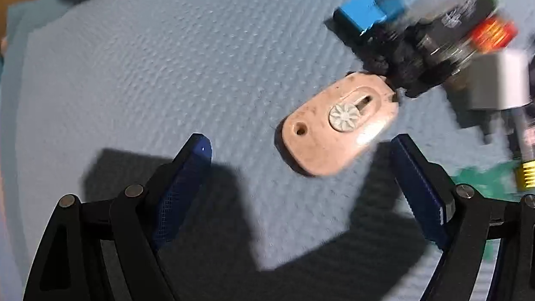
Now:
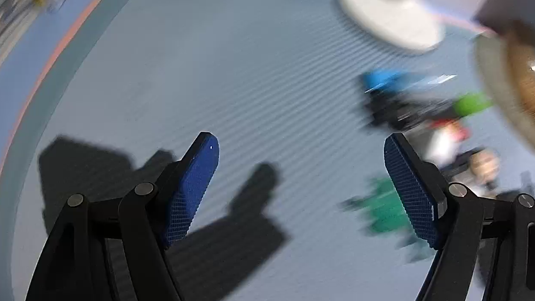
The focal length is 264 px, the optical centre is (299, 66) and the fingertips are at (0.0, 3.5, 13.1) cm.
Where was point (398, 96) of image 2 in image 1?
[406, 18]
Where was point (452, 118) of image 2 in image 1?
[488, 13]
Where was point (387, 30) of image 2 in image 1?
out of view
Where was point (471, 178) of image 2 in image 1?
out of view
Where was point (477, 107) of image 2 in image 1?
out of view
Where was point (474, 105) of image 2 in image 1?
out of view
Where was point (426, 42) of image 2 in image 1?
out of view
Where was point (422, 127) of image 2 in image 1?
[461, 48]
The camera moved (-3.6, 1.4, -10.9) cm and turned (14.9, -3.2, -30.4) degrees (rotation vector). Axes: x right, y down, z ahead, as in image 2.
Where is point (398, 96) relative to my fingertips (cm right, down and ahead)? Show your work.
Match in image 1: (406, 18)
Lens distortion: small
Corrected for the turn = (406, 18) rotated by (-14.9, 3.2, 30.4) degrees = (417, 151)
Shift in y = 151 − 96 = 55 px
Pixels from centre = 151 − 66 = 85 px
Depth = (focal length × move down − pixels from centre × move ahead) / shift = (264 × 1.4 − 85 × (-10.9)) / 55 = (369.6 − (-926.5)) / 55 = 1296.1 / 55 = 23.6 cm
Right of the camera ≈ 9.4 cm
Down from the camera ≈ 2.9 cm
From the fingertips = (right, down, depth) − fingertips = (9.4, 2.9, 23.6) − (0.0, 3.5, 13.1) = (9.4, -0.6, 10.5) cm
Between the fingers? no
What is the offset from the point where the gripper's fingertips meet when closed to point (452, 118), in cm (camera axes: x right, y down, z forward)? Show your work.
Match in image 1: (488, 13)
Lens distortion: large, but it has little effect on this depth
Corrected for the turn = (488, 13) rotated by (-14.9, 3.2, 30.4) degrees = (500, 193)
Shift in y = 193 − 118 = 75 px
Pixels from centre = 193 − 66 = 127 px
Depth = (focal length × move down − pixels from centre × move ahead) / shift = (264 × 1.4 − 127 × (-10.9)) / 75 = (369.6 − (-1384.3)) / 75 = 1753.9 / 75 = 23.4 cm
Right of the camera ≈ 15.7 cm
Down from the camera ≈ 5.3 cm
From the fingertips = (right, down, depth) − fingertips = (15.7, 5.3, 23.4) − (0.0, 3.5, 13.1) = (15.7, 1.8, 10.3) cm
Between the fingers? no
